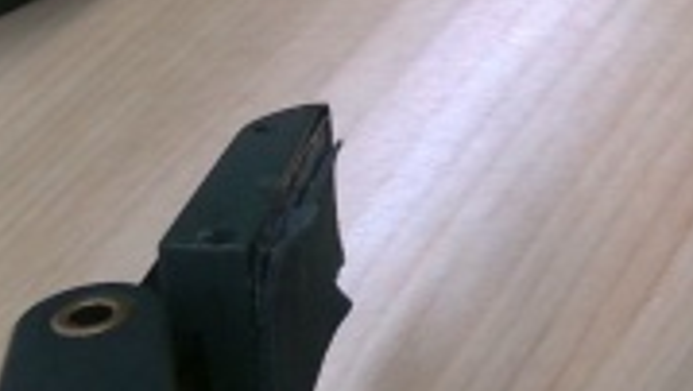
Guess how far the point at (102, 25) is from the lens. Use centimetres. Seen from the camera, the point at (102, 25) lies at a depth of 18.6 centimetres.
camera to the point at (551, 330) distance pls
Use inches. Measured from the camera, the point at (551, 330) is 6.2 inches away.
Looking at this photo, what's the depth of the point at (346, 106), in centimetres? Relative to the camera, the point at (346, 106) sits at a depth of 17.5 centimetres.
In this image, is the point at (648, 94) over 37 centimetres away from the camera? no
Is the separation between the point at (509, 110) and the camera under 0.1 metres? no
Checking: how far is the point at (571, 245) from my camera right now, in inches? The point at (571, 245) sits 6.4 inches from the camera.
